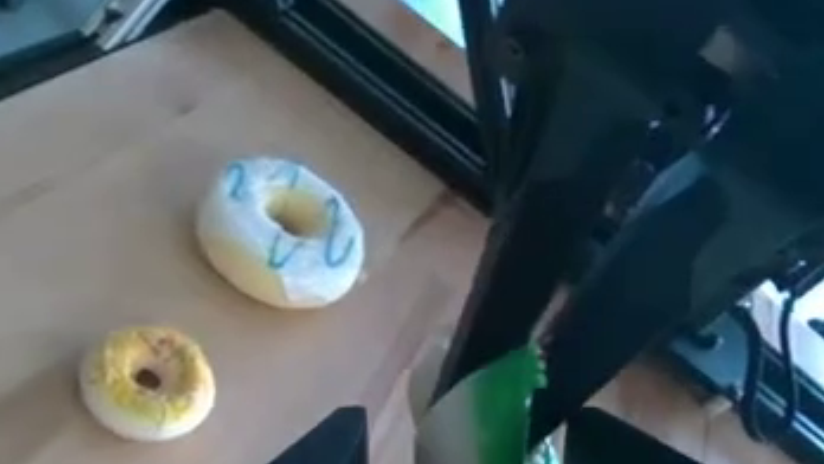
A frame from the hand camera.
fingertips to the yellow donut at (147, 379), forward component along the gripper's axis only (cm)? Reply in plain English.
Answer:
Moving straight along its axis, the tool tip reaches the level of the yellow donut at (147, 379) after 16.2 cm.
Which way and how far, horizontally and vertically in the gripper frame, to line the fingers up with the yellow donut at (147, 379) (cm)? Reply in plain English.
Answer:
The sideways and vertical offset from the gripper's axis to the yellow donut at (147, 379) is 10.8 cm to the left and 7.0 cm down.
